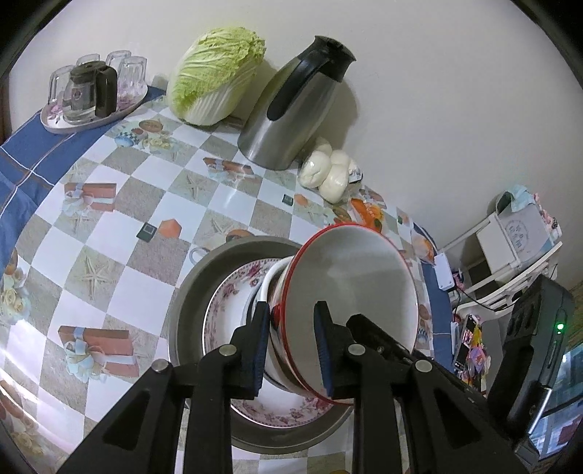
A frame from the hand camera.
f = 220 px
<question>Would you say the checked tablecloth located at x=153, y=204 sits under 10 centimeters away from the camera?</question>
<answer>No</answer>
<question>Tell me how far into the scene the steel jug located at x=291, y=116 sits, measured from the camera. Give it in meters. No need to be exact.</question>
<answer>0.33 meters</answer>
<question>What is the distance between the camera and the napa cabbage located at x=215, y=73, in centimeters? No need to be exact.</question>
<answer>26 centimeters</answer>
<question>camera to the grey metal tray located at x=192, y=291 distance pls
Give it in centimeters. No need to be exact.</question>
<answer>18 centimeters</answer>
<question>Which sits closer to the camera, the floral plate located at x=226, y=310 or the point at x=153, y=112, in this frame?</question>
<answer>The floral plate located at x=226, y=310</answer>
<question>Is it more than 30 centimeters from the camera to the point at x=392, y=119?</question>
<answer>Yes</answer>
